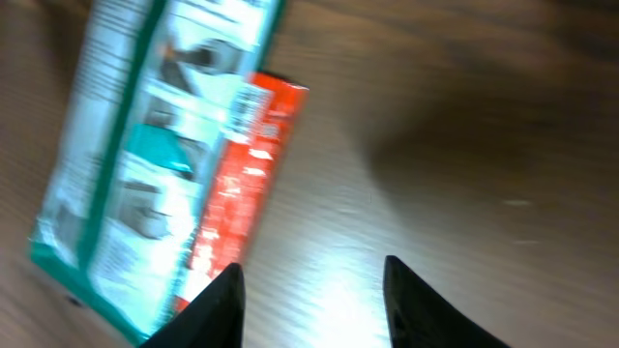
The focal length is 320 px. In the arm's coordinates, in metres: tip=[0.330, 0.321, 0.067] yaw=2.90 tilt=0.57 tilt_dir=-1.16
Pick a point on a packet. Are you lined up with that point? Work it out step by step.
Packet: at (172, 52)
Spot straight below the gripper: (358, 241)
Offset right in the picture ≈ -0.103 m
Offset up in the picture ≈ 0.104 m
Picture right, in the arm's axes = (cos(yaw), sin(yaw)) = (cos(2.90), sin(2.90)) = (-0.971, 0.239)
Picture up, in the arm's axes = (-sin(yaw), cos(yaw)) = (-0.239, -0.971)
Move = offset right × picture right + offset up × picture up = -0.103 × (-0.971, 0.239) + 0.104 × (-0.239, -0.971) = (0.075, -0.126) m
Goal = tip + move = (0.330, 0.321) + (0.075, -0.126) = (0.405, 0.195) m
Length of the move = √(0.075² + (-0.126)²) = 0.147 m
Lined up (within 0.02 m)? 0.147 ≥ 0.02, so no
